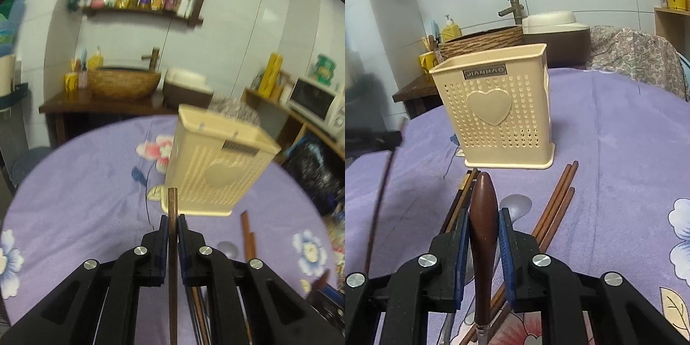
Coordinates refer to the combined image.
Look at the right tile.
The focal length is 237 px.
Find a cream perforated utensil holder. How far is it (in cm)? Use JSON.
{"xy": [502, 107], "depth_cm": 28.0}
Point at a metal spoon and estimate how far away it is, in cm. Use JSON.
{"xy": [483, 234], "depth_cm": 10.9}
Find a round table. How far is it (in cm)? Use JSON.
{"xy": [636, 157], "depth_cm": 27.9}
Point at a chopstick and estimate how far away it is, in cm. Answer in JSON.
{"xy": [377, 204], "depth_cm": 31.6}
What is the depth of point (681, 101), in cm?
35.7
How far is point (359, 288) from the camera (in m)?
0.06
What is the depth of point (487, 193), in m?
0.11
